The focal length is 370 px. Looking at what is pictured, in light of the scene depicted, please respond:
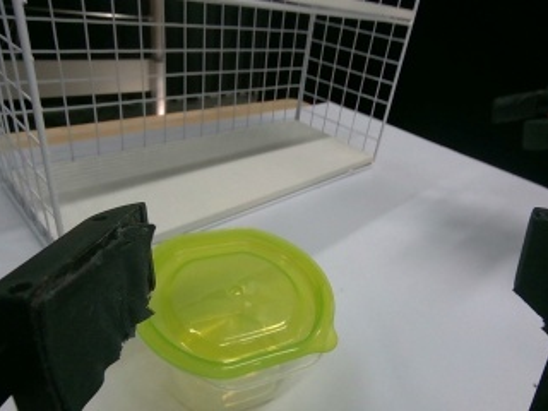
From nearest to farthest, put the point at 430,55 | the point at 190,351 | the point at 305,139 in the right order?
1. the point at 190,351
2. the point at 305,139
3. the point at 430,55

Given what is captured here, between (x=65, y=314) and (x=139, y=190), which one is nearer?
(x=65, y=314)

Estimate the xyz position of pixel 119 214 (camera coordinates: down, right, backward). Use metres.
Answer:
(0.002, -0.033, -0.081)

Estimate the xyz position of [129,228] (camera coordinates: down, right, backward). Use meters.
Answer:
(0.005, -0.029, -0.078)

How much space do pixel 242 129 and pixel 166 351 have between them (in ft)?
1.325

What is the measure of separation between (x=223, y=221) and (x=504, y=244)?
0.302 m

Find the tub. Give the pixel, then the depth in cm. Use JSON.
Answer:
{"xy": [237, 312], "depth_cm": 18.6}

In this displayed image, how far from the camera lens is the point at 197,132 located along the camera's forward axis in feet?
1.672

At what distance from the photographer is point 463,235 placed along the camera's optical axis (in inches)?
15.50

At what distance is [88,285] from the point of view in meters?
0.065

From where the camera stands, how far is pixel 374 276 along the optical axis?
1.036 ft

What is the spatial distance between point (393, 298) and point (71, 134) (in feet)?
1.408

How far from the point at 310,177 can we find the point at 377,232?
0.104m

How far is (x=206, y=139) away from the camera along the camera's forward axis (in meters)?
0.479

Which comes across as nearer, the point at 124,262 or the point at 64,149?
the point at 124,262

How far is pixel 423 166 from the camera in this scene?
21.49 inches

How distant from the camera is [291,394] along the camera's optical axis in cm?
21.7

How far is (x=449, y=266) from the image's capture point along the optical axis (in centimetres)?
34.2

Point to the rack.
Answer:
(177, 112)
